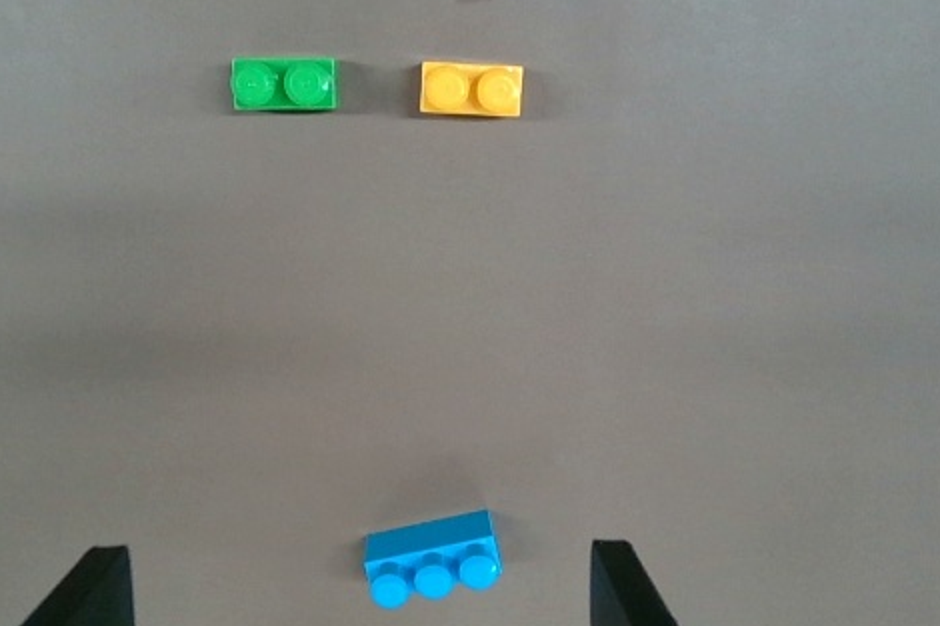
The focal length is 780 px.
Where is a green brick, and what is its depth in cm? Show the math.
Location: (269, 85)
Edges: (231, 84), (337, 84)
Size in pixels = 337 - 231 = 106 px
True size ~ 6.4 cm
Depth = focal length * true size / size in pixels = 780 * 6.4 / 106 = 47.1 cm
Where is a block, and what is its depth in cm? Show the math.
Location: (423, 557)
Edges: (367, 574), (498, 546)
Size in pixels = sqrt((498 - 367)**2 + (574 - 546)**2) = 134 px
True size ~ 9.4 cm
Depth = focal length * true size / size in pixels = 780 * 9.4 / 134 = 54.7 cm
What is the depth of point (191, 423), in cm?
56.1
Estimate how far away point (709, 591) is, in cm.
59.8
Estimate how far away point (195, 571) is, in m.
0.587
